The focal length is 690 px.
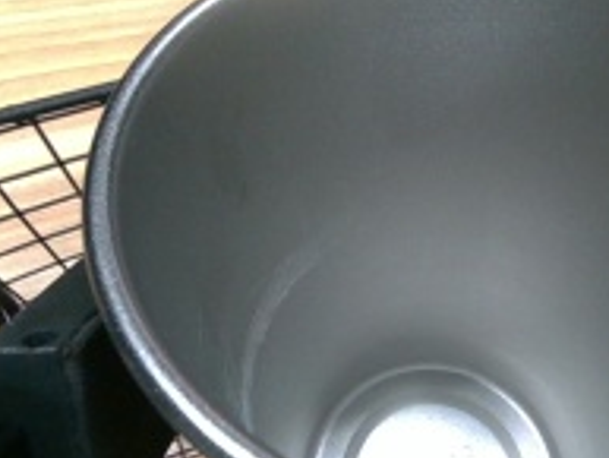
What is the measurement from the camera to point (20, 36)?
0.784 feet

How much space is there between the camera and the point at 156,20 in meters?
0.240

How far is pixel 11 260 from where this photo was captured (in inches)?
7.93

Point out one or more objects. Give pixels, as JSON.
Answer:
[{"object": "held cup", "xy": [515, 254]}]

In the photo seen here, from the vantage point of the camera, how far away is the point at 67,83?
229mm

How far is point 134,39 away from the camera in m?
0.237
